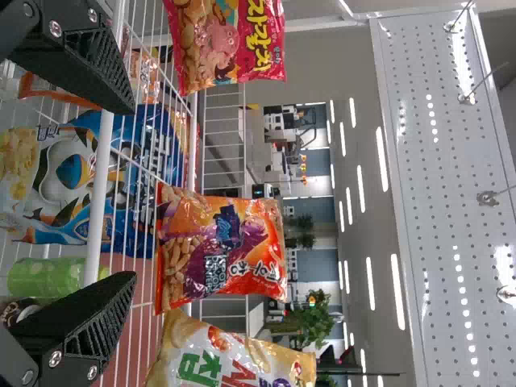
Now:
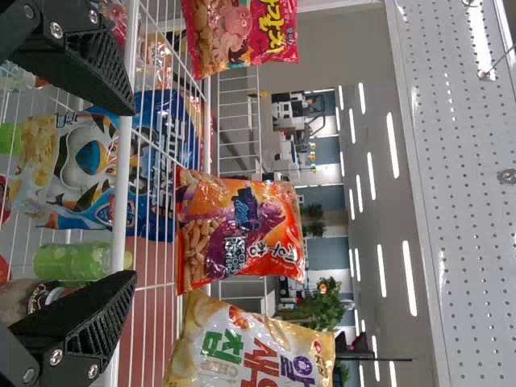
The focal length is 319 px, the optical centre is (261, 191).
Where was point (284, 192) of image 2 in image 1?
[267, 209]
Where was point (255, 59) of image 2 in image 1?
[241, 76]
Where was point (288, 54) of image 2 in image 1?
[275, 72]
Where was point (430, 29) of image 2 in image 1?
[412, 53]
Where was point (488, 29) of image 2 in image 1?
[467, 54]
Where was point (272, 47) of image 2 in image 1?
[259, 65]
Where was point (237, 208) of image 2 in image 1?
[219, 226]
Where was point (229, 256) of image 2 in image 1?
[209, 275]
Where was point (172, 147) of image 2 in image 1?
[155, 162]
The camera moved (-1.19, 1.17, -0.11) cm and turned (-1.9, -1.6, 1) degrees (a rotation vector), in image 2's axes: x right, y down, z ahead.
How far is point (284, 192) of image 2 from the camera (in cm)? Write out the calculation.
In image 1: (267, 209)
Lens distortion: small
Without the rotation = (267, 209) rotated by (1.9, 1.6, -1) degrees = (276, 198)
Shift in x = 276 - 284 = -8 px, too small to triangulate
Depth by eye ≈ 51.5 cm
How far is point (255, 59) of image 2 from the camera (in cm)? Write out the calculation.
In image 1: (241, 76)
Lens distortion: small
Without the rotation = (241, 76) rotated by (1.9, 1.6, -1) degrees = (248, 64)
Shift in x = 248 - 255 = -7 px, too small to triangulate
Depth by eye ≈ 56.7 cm
